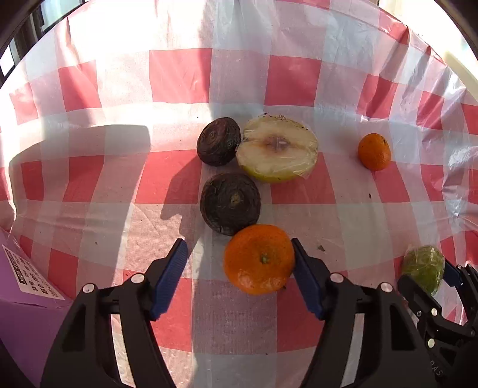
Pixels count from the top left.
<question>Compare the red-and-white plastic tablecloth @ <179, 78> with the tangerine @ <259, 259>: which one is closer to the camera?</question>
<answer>The tangerine is in front.</answer>
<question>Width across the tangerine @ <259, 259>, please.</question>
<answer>About 39 mm.</answer>
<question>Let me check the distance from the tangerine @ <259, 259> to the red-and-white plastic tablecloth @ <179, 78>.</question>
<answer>About 154 mm apart.</answer>
